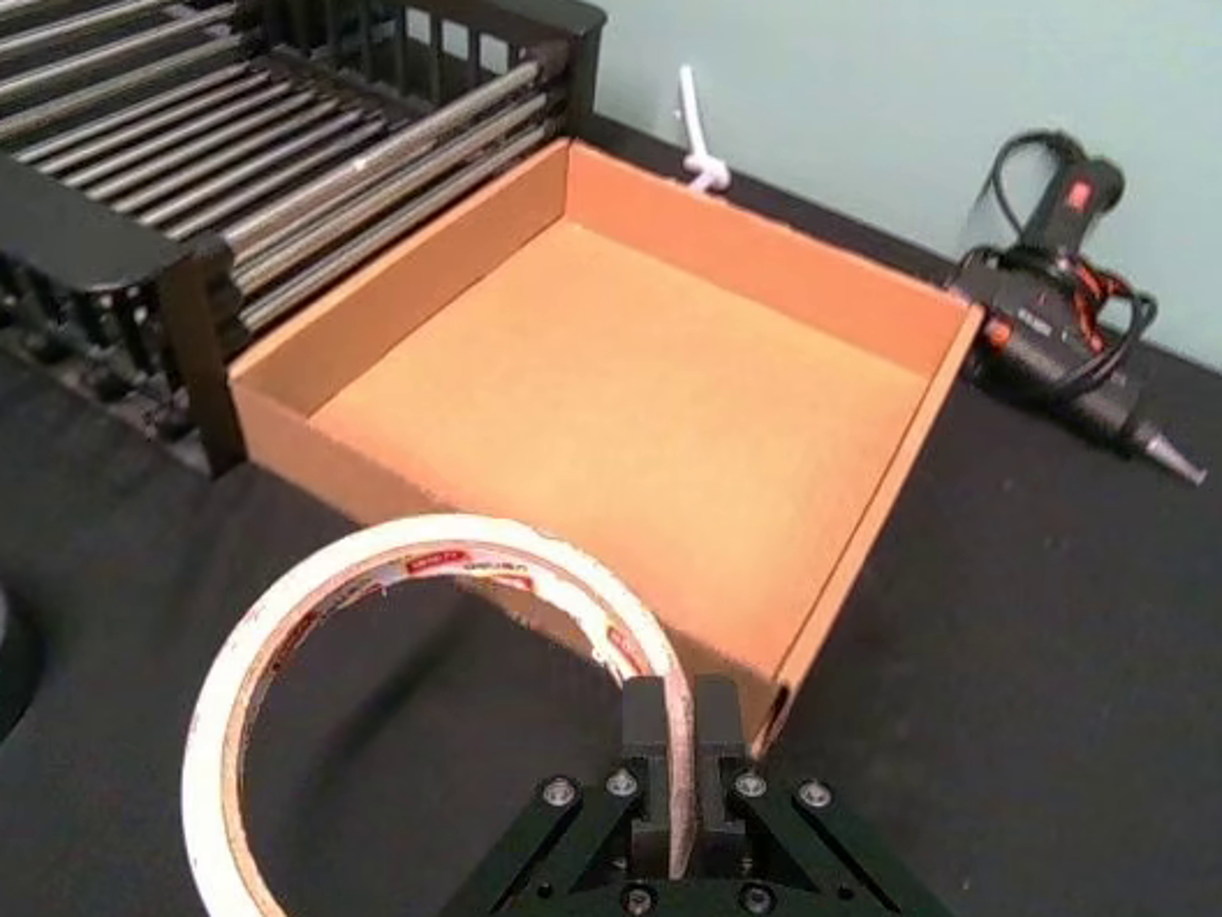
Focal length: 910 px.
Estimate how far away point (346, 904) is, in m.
0.217
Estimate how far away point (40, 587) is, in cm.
26.7
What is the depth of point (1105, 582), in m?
0.315
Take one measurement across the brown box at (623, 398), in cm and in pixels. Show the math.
Real size ≈ 19.8 cm
Opposite edges: (371, 265), (876, 533)
Size in the image = √((876 - 371)² + (533 - 265)²) = 572 px
